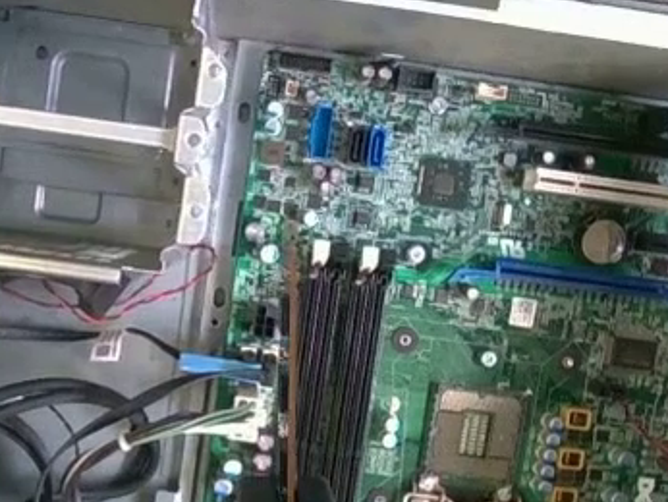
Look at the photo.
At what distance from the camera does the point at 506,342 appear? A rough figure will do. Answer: 357 mm
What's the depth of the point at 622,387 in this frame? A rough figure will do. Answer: 366 mm
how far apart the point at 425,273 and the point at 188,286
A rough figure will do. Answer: 107 mm
